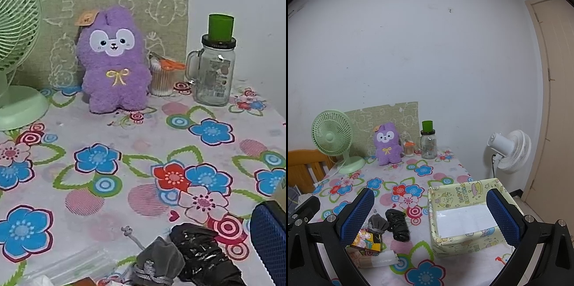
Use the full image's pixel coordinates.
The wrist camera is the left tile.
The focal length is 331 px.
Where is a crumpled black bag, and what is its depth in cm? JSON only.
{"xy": [210, 261], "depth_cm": 31.0}
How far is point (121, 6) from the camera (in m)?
0.715
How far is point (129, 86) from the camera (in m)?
0.649
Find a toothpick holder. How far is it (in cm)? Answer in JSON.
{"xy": [162, 79], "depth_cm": 71.1}
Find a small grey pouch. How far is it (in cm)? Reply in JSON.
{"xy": [159, 263], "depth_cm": 29.7}
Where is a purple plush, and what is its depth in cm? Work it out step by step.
Location: (113, 68)
Endpoints: (81, 66), (147, 54)
Span in the image = sqrt((147 - 81)**2 + (66 - 54)**2) = 67 px
Actual span ~ 13.8 cm
Distance from the camera = focal length * actual span / span in the image = 331 * 13.8 / 67 = 68.2 cm
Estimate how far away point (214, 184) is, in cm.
46.0
